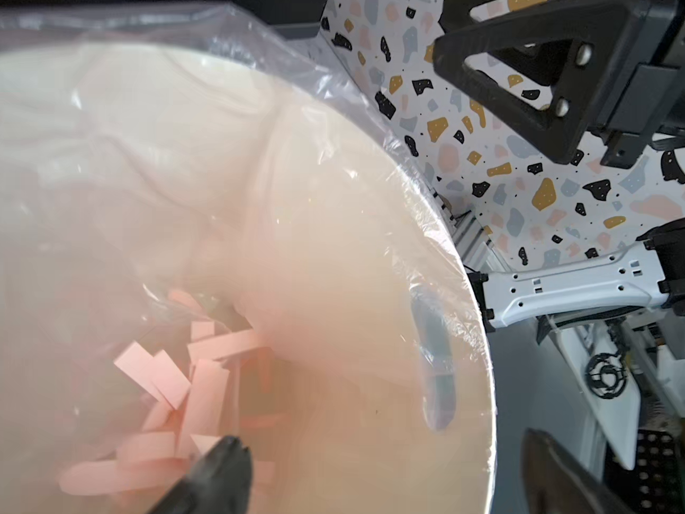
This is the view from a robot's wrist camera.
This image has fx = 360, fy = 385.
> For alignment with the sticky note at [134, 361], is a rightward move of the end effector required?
nope
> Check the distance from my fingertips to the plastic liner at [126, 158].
15.9 centimetres
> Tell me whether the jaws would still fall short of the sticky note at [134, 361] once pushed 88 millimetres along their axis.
yep
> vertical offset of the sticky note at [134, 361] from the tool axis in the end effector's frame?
down: 9.9 centimetres
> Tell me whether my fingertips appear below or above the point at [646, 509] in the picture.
above
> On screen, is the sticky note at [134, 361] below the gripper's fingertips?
nope
